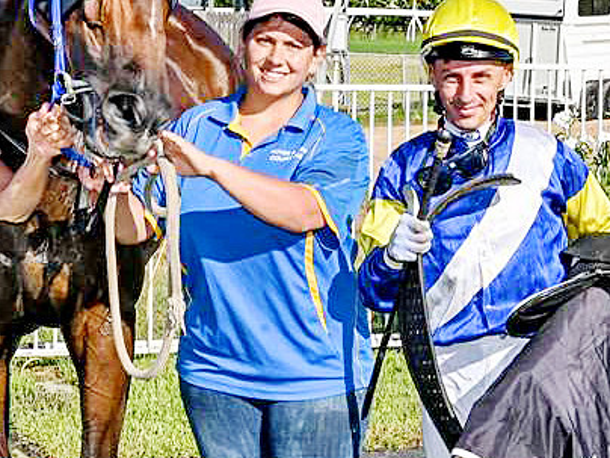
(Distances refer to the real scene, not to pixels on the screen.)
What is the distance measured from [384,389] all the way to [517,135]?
5.32 m

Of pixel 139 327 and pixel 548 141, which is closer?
pixel 548 141

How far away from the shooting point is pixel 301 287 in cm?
426

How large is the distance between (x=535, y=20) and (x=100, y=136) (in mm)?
31417

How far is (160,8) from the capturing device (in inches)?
167

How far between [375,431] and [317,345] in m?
4.24

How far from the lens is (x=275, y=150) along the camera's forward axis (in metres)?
4.23

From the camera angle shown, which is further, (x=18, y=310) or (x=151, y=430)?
(x=151, y=430)

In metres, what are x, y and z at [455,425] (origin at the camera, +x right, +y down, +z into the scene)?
(0.39, 0.51, 4.22)

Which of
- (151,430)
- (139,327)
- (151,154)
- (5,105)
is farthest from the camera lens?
(139,327)

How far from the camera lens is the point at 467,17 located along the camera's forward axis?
13.6 ft

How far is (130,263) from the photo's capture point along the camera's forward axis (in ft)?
17.1

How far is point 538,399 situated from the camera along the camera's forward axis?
12.8 ft

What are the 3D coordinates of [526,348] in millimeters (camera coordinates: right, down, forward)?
(552, 298, 4056)

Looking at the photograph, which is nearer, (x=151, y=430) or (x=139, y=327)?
(x=151, y=430)

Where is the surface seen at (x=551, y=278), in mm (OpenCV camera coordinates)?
(643, 130, 4242)

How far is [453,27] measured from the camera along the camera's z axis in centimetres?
412

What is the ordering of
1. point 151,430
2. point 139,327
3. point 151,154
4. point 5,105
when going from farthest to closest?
1. point 139,327
2. point 151,430
3. point 5,105
4. point 151,154

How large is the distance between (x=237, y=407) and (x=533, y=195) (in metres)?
0.96

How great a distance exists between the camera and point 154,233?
4721 millimetres

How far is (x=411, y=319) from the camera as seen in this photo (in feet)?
13.8

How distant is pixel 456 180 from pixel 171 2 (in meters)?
0.92

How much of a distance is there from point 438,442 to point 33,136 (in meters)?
1.34
